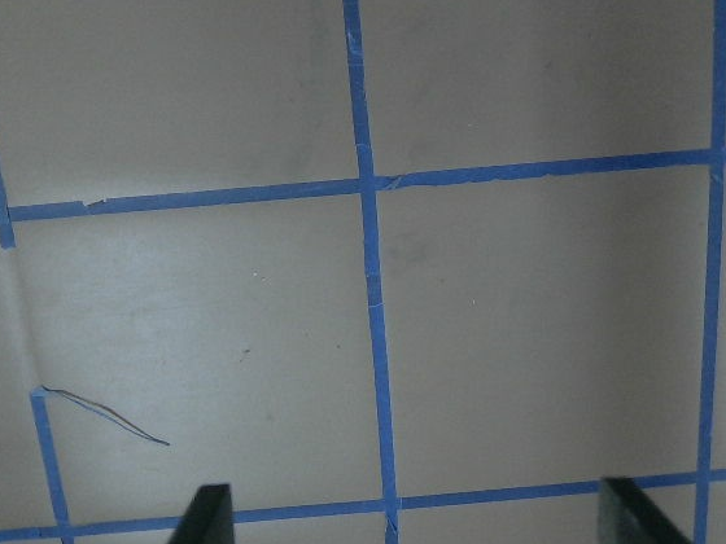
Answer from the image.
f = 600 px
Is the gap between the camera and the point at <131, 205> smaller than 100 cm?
yep

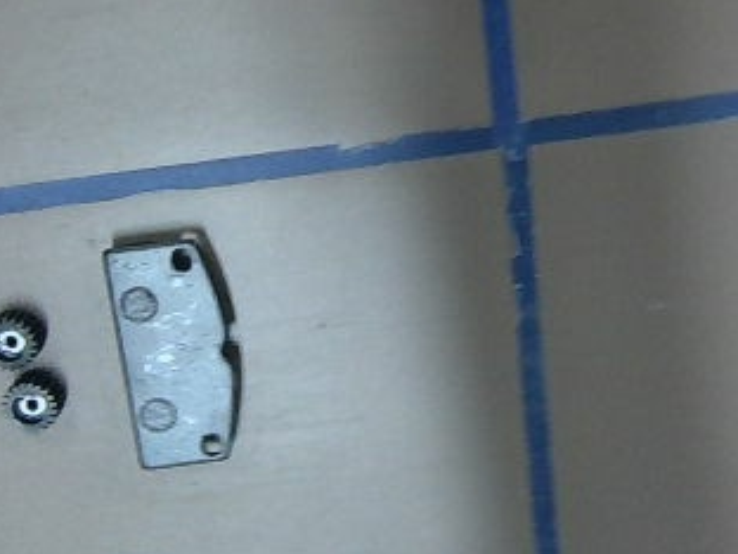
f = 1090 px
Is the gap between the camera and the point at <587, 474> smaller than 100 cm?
yep

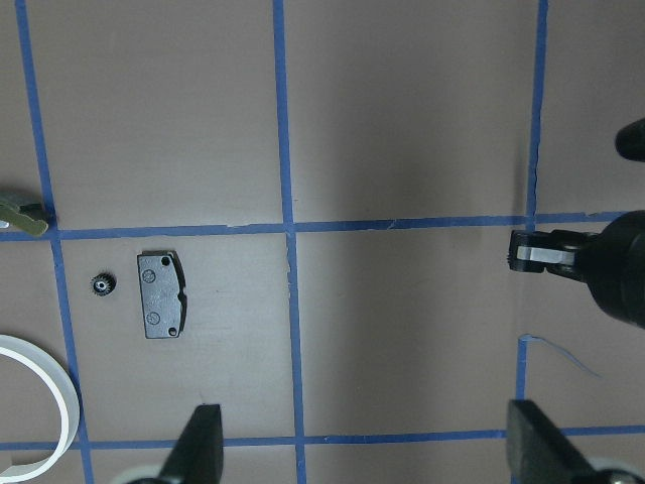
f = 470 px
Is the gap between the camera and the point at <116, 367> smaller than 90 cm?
yep

